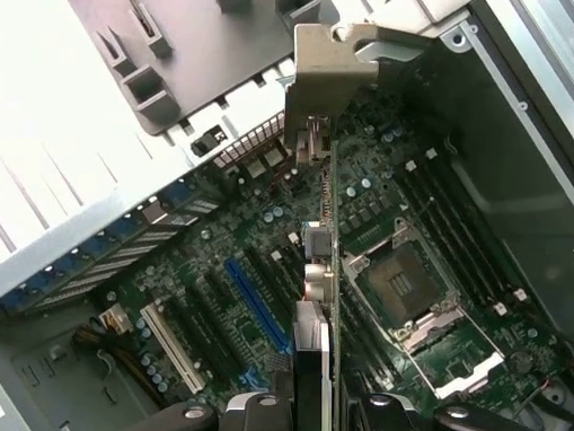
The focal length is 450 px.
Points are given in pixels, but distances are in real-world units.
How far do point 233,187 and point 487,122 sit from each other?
20.5 cm

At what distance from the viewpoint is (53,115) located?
0.418m

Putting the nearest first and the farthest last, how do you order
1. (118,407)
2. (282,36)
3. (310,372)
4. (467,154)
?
(310,372) → (118,407) → (467,154) → (282,36)

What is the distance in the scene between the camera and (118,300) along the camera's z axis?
1.269 ft

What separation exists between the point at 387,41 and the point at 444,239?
19.2cm

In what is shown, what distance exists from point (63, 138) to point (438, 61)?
33.3 centimetres

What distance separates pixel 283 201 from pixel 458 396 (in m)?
0.223

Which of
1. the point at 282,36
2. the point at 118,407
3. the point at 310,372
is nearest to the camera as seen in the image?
the point at 310,372

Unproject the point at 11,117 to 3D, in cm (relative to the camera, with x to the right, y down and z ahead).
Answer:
(-25.8, -9.1, 42.0)

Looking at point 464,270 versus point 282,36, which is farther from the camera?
point 282,36

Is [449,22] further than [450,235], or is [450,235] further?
[450,235]

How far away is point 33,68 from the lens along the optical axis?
0.421 m

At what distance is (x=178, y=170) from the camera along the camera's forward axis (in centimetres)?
24.4

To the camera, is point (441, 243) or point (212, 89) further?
point (212, 89)

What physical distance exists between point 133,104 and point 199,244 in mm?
129

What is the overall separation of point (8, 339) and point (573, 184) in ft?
1.126

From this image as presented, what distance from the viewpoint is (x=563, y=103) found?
0.409m

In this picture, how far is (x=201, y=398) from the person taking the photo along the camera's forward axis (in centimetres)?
37.9

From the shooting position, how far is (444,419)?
103 millimetres

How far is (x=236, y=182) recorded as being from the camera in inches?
15.08

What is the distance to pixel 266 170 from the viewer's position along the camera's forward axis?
15.01 inches

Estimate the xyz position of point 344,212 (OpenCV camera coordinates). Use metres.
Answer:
(0.050, -0.002, 0.386)

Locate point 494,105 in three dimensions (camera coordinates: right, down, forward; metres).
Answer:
(0.122, -0.065, 0.260)
